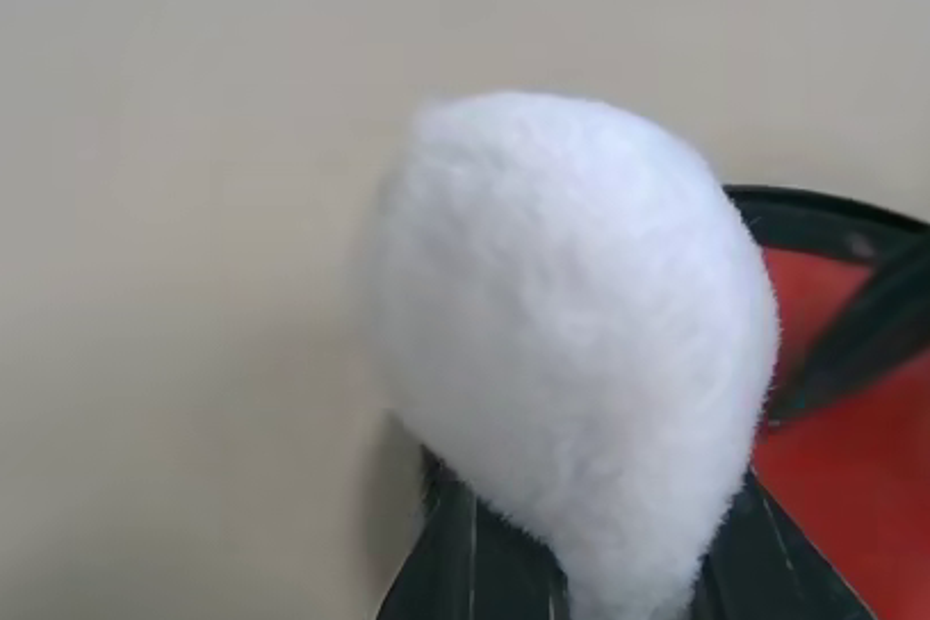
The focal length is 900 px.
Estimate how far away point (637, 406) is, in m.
0.064
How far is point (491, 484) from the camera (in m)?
0.069
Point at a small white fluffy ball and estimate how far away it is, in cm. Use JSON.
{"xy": [570, 338], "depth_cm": 6.4}
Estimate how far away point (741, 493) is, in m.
0.072
